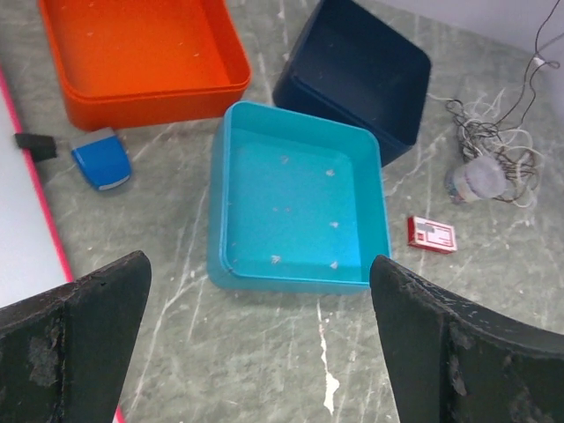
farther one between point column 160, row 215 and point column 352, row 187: point column 352, row 187
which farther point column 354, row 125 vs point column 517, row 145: point column 517, row 145
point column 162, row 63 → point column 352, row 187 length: 26.8 cm
